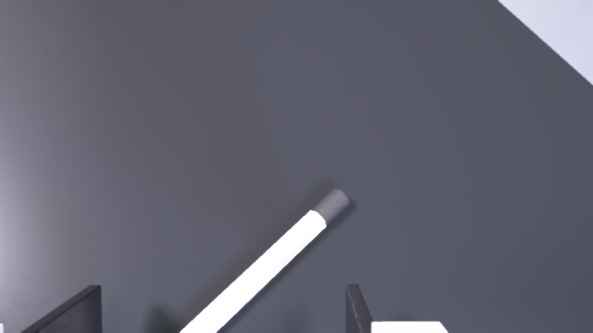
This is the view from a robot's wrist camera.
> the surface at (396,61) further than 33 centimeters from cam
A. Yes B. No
B
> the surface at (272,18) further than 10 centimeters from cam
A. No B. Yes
B
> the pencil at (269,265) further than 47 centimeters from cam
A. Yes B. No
B
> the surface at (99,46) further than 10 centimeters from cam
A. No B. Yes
B
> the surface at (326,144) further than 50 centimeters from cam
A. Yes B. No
B
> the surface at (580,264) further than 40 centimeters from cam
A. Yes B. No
B
